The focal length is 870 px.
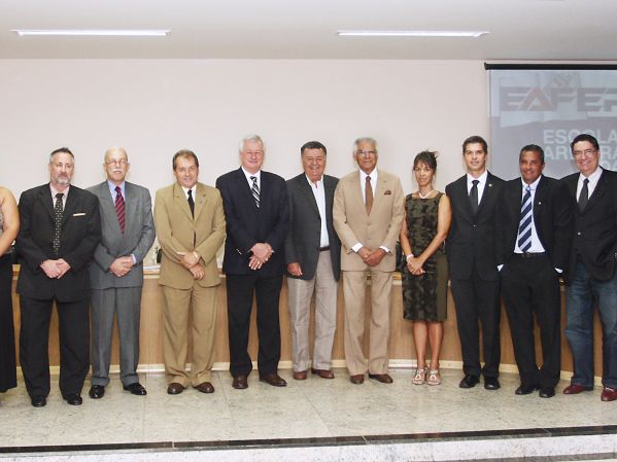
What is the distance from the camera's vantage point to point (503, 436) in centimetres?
485

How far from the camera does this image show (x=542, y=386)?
5.88 metres

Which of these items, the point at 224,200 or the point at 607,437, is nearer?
the point at 607,437

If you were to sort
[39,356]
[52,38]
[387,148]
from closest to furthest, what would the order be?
[39,356], [52,38], [387,148]

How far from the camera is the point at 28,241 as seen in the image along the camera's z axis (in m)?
5.38

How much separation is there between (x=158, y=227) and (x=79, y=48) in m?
2.17

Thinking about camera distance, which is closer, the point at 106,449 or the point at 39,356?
the point at 106,449

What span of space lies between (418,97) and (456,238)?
2.47 m

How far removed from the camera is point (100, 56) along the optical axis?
24.9 ft

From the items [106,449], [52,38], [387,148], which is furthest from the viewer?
[387,148]

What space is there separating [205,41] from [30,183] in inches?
83.2

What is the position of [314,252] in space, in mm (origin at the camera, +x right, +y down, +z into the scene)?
(44, 155, 6233)

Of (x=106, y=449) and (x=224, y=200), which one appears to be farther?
(x=224, y=200)

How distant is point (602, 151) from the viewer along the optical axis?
828cm

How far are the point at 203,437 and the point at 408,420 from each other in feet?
4.10

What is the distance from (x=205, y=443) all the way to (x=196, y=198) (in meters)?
1.83

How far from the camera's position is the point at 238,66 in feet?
25.9

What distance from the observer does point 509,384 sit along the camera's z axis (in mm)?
6274

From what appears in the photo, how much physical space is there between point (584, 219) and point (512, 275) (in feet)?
1.94

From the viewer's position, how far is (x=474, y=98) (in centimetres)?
817

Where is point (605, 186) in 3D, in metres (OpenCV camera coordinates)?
(1.93, -0.29, 5.69)

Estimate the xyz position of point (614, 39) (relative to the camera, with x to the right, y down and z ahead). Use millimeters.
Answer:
(2505, -1570, 7169)

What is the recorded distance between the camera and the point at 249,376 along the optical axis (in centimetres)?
653
